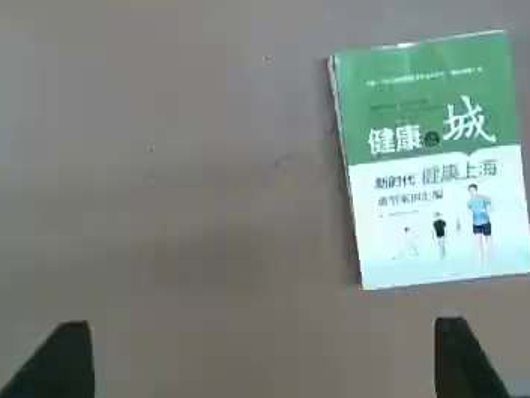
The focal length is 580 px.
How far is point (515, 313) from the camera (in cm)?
62.1
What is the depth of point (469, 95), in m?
0.571
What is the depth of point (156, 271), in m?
0.622
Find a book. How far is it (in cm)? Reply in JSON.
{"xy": [427, 116], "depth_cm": 57.4}
